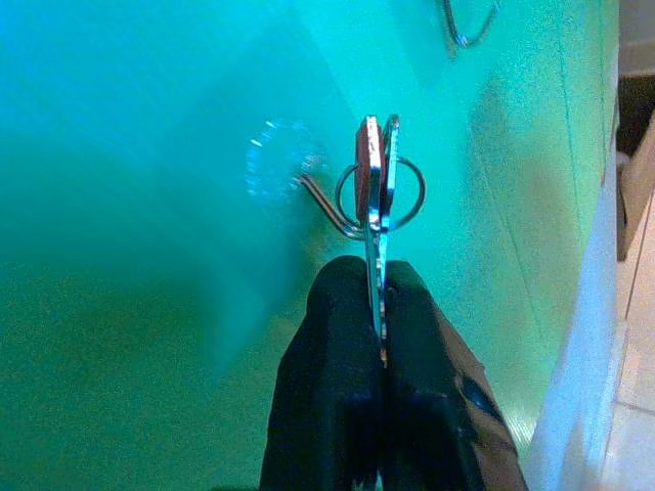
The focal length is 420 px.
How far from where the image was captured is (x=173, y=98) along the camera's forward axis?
0.251 feet

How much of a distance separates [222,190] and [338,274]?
0.098ft

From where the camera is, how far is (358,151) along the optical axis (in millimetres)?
85

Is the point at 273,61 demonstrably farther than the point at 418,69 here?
No

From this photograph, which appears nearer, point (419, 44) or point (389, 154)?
point (389, 154)

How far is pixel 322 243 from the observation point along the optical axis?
0.110m

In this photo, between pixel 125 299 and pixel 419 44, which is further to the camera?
pixel 419 44

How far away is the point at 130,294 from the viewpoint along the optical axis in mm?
78

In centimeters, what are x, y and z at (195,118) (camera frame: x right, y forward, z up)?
(-2.6, 8.0, 2.5)

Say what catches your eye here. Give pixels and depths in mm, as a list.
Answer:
- keys (374, 184): 77 mm
- hook (328, 205): 103 mm

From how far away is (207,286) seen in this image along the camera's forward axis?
8.8 centimetres

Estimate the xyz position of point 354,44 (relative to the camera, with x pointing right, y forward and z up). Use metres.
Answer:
(0.007, 0.108, 0.053)

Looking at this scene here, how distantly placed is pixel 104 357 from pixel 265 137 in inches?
2.17

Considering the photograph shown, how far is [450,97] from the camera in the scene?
0.485 feet

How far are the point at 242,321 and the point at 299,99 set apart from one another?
0.054m

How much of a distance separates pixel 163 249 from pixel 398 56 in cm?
8.8

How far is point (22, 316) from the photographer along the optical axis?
0.224 ft

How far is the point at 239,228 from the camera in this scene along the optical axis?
0.301 ft
